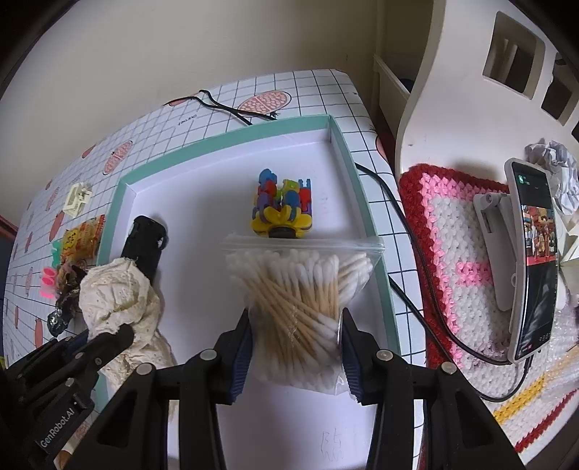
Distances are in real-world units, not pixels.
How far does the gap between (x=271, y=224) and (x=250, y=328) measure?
2.30 inches

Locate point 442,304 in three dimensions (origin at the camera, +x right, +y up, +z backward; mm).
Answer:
(109, -39, -133)

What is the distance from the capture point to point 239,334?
91mm

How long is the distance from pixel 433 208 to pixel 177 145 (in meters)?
0.286

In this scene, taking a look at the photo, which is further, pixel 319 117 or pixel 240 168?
pixel 240 168

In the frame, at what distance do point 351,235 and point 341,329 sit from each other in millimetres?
71

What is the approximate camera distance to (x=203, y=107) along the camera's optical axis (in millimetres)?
254

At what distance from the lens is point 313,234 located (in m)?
0.152

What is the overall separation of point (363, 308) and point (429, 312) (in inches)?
2.14

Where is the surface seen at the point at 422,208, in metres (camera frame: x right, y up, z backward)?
(0.107, 0.036, -0.159)

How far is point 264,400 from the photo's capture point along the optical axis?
0.118 m

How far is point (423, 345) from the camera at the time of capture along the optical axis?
121 mm

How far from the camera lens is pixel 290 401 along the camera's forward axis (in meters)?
0.116

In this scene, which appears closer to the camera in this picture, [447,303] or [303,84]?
[447,303]

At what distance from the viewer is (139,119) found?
290 millimetres

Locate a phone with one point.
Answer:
(536, 260)

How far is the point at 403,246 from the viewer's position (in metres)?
0.148

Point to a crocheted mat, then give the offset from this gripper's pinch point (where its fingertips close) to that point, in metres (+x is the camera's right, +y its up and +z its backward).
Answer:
(460,253), offset (0.136, 0.035, -0.016)

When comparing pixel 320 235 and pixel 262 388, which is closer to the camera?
pixel 262 388
